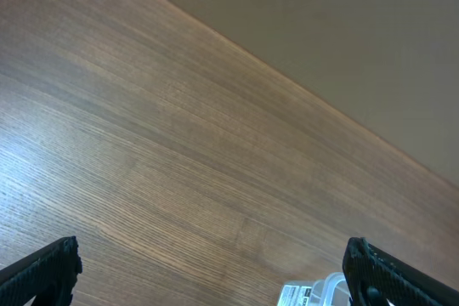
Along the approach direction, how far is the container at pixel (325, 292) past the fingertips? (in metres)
About 0.117 metres.
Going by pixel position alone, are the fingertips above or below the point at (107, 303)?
The fingertips appear above the point at (107, 303) in the picture.
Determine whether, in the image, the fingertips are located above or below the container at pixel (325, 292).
The fingertips appear above the container at pixel (325, 292) in the image.
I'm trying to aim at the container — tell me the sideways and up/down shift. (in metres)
0.114 metres to the right and 0.177 metres down should do it.
